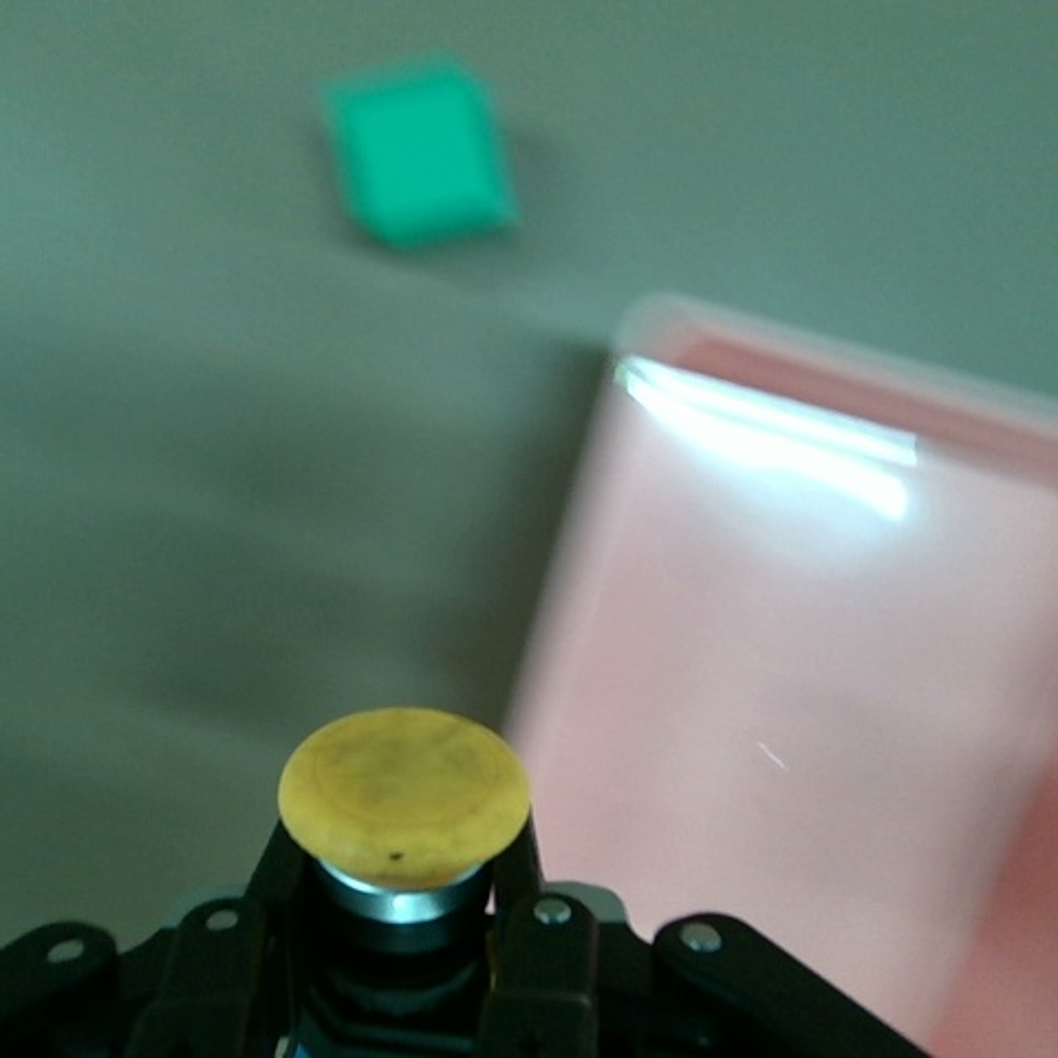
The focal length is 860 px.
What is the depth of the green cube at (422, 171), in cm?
29.6
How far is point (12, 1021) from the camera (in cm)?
9.6
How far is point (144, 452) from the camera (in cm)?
35.8
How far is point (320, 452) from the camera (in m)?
0.354
